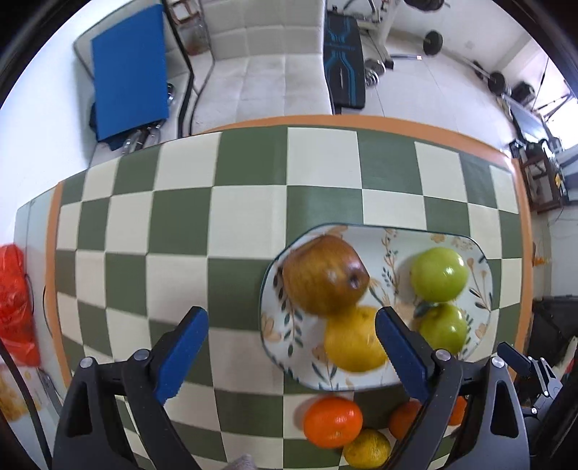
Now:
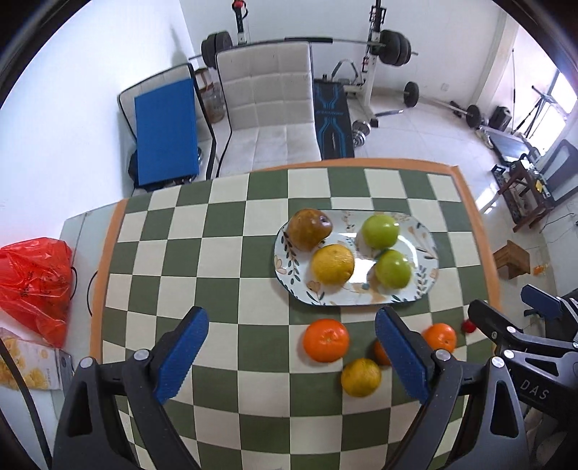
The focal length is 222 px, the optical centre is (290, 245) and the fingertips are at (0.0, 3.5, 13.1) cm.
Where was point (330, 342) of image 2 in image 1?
[339, 436]
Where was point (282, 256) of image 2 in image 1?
[274, 310]
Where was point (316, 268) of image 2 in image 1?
[336, 354]
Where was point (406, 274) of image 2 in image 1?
[460, 342]
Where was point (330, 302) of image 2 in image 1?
[345, 383]
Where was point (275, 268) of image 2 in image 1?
[262, 334]
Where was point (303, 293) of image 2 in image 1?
[308, 368]
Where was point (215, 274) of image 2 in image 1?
[172, 317]
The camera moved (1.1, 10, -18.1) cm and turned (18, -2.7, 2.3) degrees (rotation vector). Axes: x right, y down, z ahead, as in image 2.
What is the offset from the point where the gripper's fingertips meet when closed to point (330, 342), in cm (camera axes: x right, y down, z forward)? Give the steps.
Same point in image 1: (339, 436)
Lens distortion: too large to triangulate
Depth: about 26.9 cm
Right of the camera: about 5.3 cm
Down from the camera: about 12.8 cm
Offset = (right, down, depth) - fingertips = (5.3, 12.8, 26.9) - (0.0, 3.5, 13.1) = (5.3, 9.3, 13.8) cm
Between the fingers? no
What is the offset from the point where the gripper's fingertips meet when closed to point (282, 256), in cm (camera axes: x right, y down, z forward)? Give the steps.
Same point in image 1: (274, 310)
Lens distortion: small
Corrected for the turn = (274, 310) rotated by (-18, 2.7, -2.3) degrees = (287, 397)
Shift in y = 397 - 256 = 141 px
Pixels from centre = 397 - 245 = 152 px
Depth = (focal length * move down - pixels from centre * move ahead) / shift = (222 * 10 - 152 * (-18.1)) / 141 = (2220 - (-2751.2)) / 141 = 4971.2 / 141 = 35.3 cm
Right of the camera = (x - centre x) * depth / focal length = (282 - 290) * 35.3 / 222 = -1.3 cm
Down from the camera = (y - centre y) * depth / focal length = (256 - 245) * 35.3 / 222 = 1.7 cm
Offset = (right, down, depth) - fingertips = (-1.3, 1.7, 35.3) - (0.0, 3.5, 13.1) = (-1.3, -1.8, 22.2) cm
Between the fingers? no
